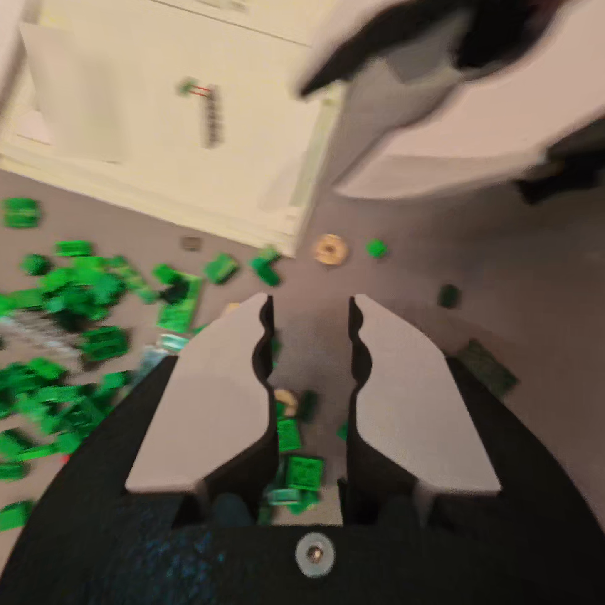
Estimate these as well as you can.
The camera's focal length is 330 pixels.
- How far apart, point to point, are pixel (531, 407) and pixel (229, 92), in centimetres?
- It's about 23.5 centimetres.
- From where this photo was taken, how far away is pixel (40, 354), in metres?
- 0.189 metres.
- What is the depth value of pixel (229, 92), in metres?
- 0.193 metres from the camera.
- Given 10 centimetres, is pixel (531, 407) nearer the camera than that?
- no
